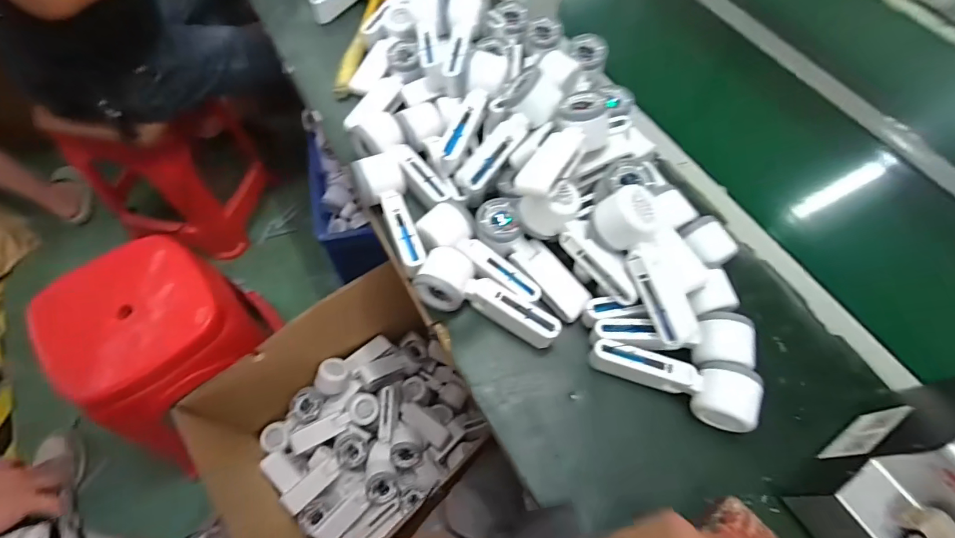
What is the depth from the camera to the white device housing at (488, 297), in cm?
50.8
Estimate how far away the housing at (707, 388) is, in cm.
47.9
